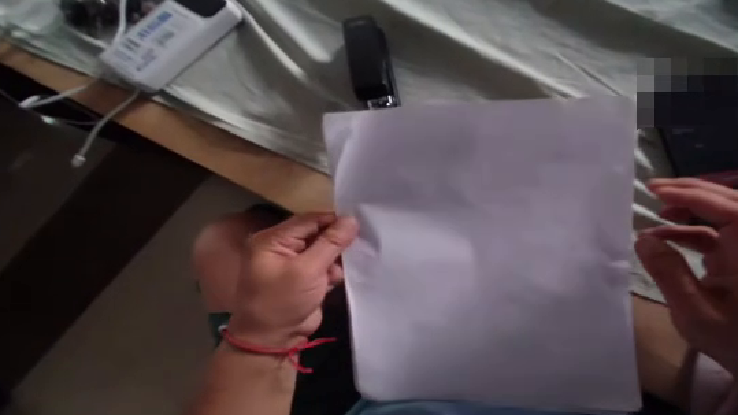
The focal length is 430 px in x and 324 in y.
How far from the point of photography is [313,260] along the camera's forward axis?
0.279 m

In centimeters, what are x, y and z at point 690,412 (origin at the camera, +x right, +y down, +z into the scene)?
(22.9, 19.3, 26.3)

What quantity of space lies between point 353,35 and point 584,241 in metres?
0.302

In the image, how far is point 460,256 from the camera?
1.020 ft

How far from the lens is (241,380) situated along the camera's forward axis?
0.278 meters

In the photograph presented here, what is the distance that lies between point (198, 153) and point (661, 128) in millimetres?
430

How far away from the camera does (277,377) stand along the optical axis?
29.0cm

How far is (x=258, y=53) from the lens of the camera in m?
0.469

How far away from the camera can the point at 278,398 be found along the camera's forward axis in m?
0.292

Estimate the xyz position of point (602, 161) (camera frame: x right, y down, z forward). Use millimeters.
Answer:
(161, -42, 281)

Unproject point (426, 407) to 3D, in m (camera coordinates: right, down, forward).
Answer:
(0.044, 0.204, 0.313)

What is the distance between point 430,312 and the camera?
1.046 ft

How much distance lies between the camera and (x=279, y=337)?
0.274m

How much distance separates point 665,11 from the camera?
0.360 meters

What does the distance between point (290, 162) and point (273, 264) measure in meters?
0.181
